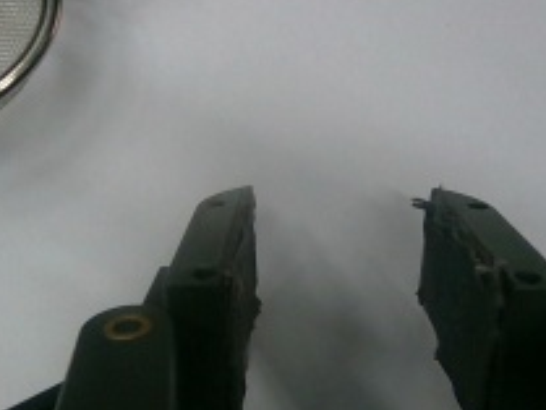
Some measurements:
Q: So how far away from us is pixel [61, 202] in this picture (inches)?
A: 5.0
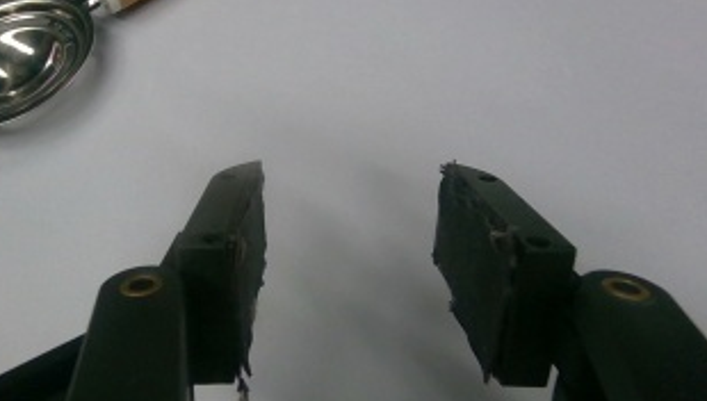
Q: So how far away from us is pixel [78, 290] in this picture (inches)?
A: 5.9
